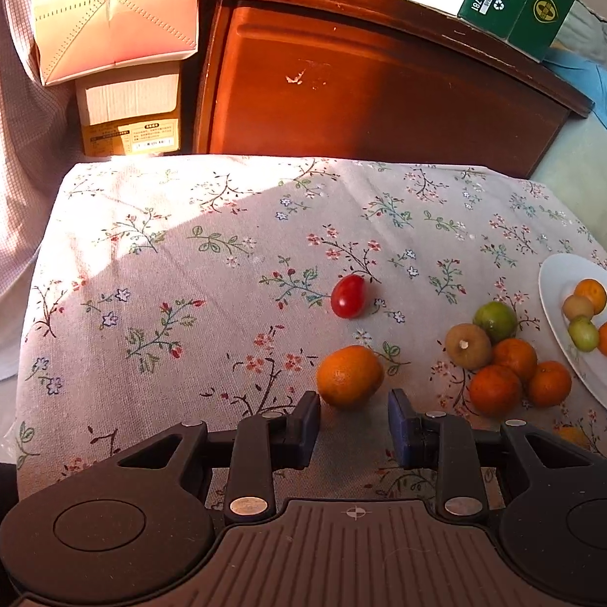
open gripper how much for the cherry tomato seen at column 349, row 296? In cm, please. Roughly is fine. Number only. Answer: 2
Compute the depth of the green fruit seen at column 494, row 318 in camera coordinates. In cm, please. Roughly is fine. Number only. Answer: 23
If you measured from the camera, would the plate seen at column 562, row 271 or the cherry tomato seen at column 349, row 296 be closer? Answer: cherry tomato
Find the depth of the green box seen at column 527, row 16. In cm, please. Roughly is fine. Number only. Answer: 24
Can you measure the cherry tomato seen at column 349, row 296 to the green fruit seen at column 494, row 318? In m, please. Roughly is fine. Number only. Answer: 0.10
